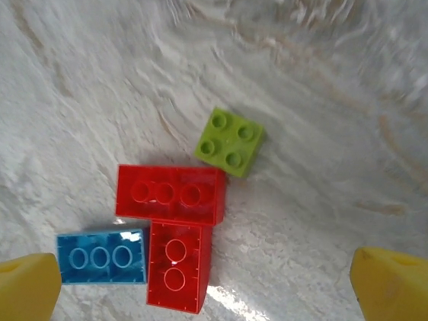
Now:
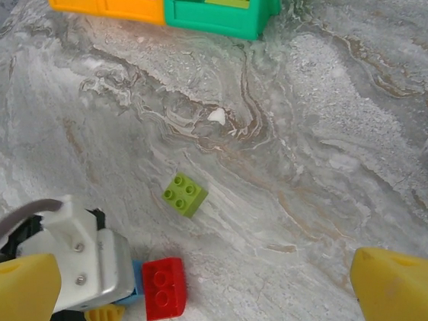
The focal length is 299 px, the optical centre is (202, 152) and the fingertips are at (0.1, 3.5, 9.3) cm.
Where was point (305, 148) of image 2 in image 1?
out of view
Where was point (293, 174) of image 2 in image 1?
[409, 88]
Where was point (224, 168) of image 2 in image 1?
[283, 77]
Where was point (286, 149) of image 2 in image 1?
[398, 44]
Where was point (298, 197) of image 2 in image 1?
[416, 127]
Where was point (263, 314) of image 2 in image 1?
[346, 303]
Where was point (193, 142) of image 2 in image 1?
[229, 32]
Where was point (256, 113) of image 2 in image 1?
out of view
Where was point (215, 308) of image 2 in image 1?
[267, 290]
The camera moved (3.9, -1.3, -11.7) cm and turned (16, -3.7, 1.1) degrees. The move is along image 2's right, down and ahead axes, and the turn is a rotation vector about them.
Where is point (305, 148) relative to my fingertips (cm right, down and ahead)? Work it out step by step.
Same point in image 1: out of view, so can't triangulate
Depth ≈ 27.7 cm
Right of the camera ≈ 9.7 cm
Down from the camera ≈ -0.4 cm
From the fingertips = (right, down, depth) − fingertips = (9.7, -0.4, 27.7) − (0.1, 3.5, 9.3) = (9.6, -3.9, 18.4) cm
Between the fingers? no
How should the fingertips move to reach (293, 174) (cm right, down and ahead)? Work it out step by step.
Same point in image 1: (409, 88)
Lens distortion: small
Corrected for the turn = (409, 88) rotated by (-16, 3.7, -1.1) degrees = (433, 167)
Parallax in x = 433 − 293 = 140 px
Pixels from centre = 433 − 202 = 231 px
Depth = (focal length × move right − pixels from centre × move ahead) / parallax = (299 × 3.9 − 231 × (-11.7)) / 140 = (1166.1 − (-2702.7)) / 140 = 3868.8 / 140 = 27.6 cm
Right of the camera = (x − centre x) × depth / focal length = (293 − 202) × 27.6 / 299 = 8.4 cm
Down from the camera = (y − centre y) × depth / focal length = (174 − 152) × 27.6 / 299 = 2.0 cm
From the fingertips = (right, down, depth) − fingertips = (8.4, 2.0, 27.6) − (0.1, 3.5, 9.3) = (8.3, -1.5, 18.3) cm
Between the fingers? no
